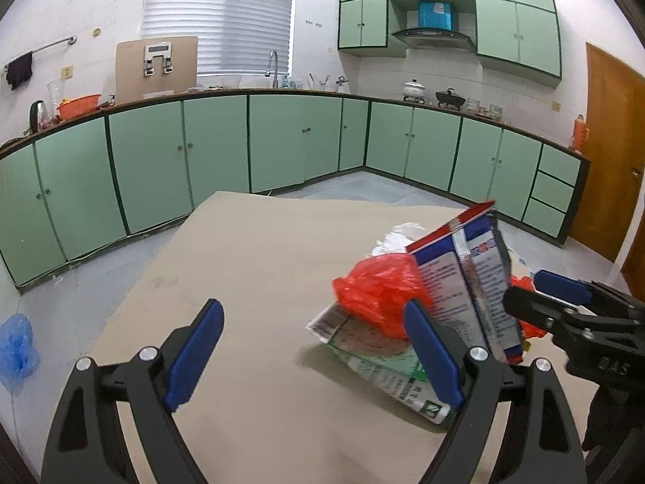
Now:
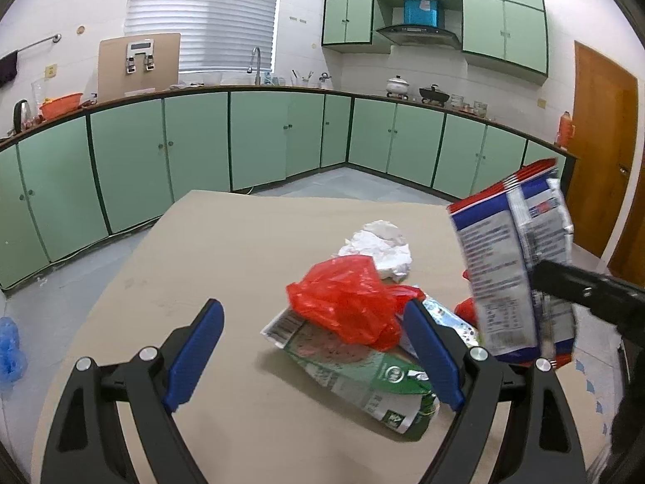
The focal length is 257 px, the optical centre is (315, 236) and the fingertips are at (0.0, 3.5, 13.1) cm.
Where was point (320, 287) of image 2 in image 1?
[365, 282]
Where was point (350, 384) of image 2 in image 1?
[391, 377]
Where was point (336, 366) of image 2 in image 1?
[379, 359]
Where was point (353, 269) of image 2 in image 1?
[396, 266]
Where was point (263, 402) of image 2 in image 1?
[296, 398]
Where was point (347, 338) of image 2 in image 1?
[389, 332]
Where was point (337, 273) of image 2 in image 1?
[381, 270]
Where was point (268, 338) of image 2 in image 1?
[313, 333]
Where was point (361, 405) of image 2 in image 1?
[400, 397]
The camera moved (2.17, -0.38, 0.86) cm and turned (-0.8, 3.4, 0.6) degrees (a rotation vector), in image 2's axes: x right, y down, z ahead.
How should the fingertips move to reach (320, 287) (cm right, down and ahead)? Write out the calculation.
In image 1: (365, 282)
Lens distortion: small
Corrected for the turn = (365, 282) rotated by (0.8, -3.4, -0.6) degrees = (350, 277)
Shift in x = 350 - 320 = 30 px
Pixels from centre = 350 - 315 = 35 px
Depth = (focal length * move right - pixels from centre * move ahead) / shift = (257 * 2.17 - 35 * 0.86) / 30 = (557.69 - 30.1) / 30 = 527.59 / 30 = 17.6 cm
Right of the camera = (x - centre x) * depth / focal length = (320 - 315) * 17.6 / 257 = 0.3 cm
Down from the camera = (y - centre y) * depth / focal length = (287 - 236) * 17.6 / 257 = 3.5 cm
From the fingertips = (right, down, depth) - fingertips = (0.3, 3.5, 17.6) - (0.0, 3.5, 13.1) = (0.3, 0.0, 4.5) cm
Between the fingers? no
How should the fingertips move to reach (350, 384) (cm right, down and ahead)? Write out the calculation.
In image 1: (391, 377)
Lens distortion: too large to triangulate
Depth: about 15.2 cm
Right of the camera: about 2.4 cm
Down from the camera: about 10.0 cm
From the fingertips = (right, down, depth) - fingertips = (2.4, 10.0, 15.2) - (0.0, 3.5, 13.1) = (2.4, 6.5, 2.1) cm
Between the fingers? no
